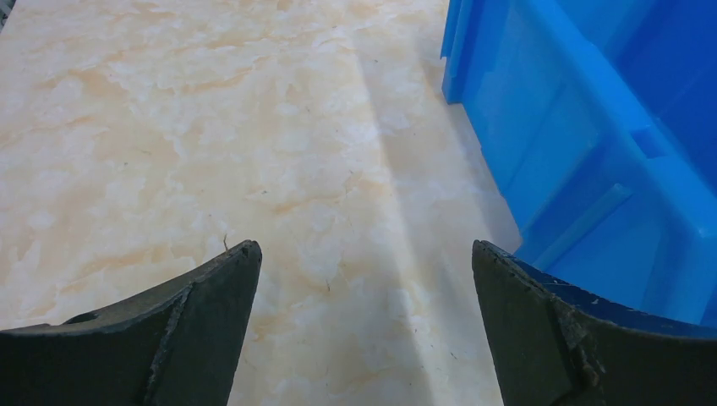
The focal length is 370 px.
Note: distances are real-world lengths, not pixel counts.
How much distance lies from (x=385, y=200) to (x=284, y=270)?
0.245 ft

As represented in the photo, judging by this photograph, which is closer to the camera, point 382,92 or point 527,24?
point 527,24

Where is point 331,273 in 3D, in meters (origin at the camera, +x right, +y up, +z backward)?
(-0.019, -0.040, -0.209)

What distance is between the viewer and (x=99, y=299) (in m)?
0.205

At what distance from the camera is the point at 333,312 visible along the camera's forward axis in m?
0.197

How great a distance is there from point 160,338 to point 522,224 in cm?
18.2

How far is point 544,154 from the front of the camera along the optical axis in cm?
16.6

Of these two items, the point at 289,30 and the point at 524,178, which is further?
the point at 289,30

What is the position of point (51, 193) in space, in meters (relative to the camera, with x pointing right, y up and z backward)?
(-0.210, 0.007, -0.242)

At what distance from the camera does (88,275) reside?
212mm

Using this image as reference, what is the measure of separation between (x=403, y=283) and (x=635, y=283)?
10.9 centimetres

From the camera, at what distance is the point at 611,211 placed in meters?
0.124

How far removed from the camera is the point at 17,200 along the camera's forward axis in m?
0.241

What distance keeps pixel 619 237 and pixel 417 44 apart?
0.238m

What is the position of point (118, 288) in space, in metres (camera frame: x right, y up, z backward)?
(-0.141, -0.049, -0.208)

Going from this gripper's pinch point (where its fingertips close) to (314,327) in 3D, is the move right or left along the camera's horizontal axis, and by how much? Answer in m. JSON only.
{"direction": "left", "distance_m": 0.027}

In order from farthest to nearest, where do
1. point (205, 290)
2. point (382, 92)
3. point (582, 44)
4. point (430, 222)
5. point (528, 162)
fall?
point (382, 92) > point (430, 222) > point (528, 162) > point (582, 44) > point (205, 290)

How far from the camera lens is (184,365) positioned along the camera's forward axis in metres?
0.089

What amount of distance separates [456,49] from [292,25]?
0.169m

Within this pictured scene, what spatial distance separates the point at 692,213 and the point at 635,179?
0.69 inches

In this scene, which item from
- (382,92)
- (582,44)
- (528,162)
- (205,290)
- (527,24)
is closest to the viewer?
(205,290)

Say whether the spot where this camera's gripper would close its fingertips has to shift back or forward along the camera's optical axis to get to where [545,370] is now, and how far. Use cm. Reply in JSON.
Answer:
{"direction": "back", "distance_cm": 6.2}

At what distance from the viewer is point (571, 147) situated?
0.466 feet

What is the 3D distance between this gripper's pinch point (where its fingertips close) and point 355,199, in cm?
8.6

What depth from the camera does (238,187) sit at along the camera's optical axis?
24.0cm

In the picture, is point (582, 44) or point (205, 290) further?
point (582, 44)

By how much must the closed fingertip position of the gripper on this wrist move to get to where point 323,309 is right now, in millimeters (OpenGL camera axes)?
(-22, -39, -49)
